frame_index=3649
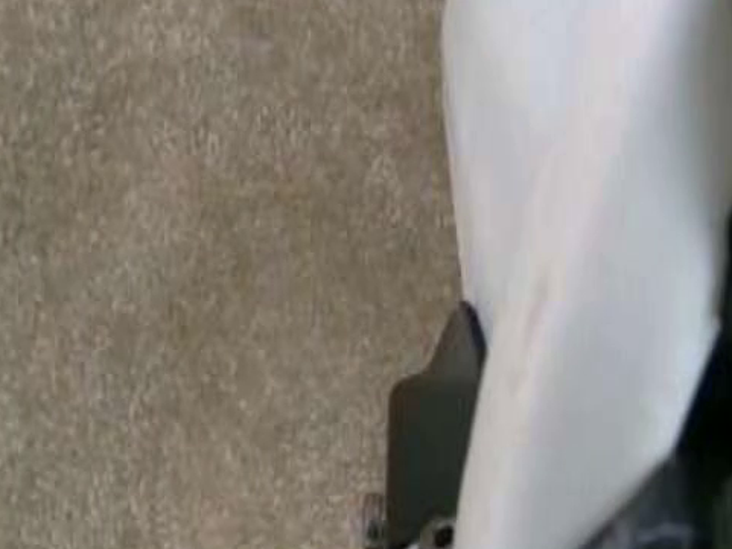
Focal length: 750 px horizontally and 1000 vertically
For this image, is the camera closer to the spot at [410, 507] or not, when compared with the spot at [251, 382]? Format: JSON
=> {"estimate": true}
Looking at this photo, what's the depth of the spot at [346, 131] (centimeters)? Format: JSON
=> {"estimate_cm": 31.5}
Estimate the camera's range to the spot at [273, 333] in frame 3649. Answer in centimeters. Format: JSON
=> {"estimate_cm": 29.7}
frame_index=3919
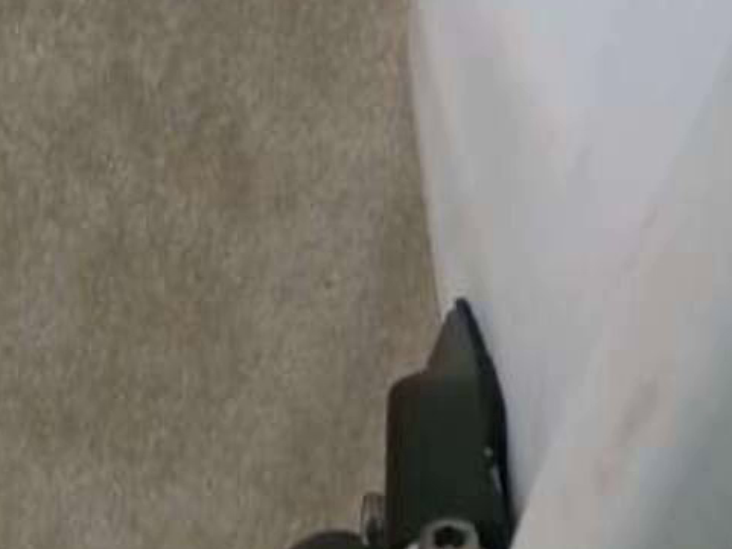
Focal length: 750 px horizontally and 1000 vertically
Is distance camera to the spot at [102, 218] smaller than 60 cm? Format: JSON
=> {"estimate": true}
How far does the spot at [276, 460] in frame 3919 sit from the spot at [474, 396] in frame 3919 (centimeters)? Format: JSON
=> {"estimate_cm": 31.0}
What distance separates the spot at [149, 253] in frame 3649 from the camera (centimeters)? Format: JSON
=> {"estimate_cm": 29.2}
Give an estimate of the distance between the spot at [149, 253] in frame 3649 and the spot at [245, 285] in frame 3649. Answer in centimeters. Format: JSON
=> {"estimate_cm": 3.7}
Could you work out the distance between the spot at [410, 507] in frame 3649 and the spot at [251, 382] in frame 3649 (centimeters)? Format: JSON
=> {"estimate_cm": 19.4}
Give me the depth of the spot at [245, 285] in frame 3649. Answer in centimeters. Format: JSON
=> {"estimate_cm": 29.8}
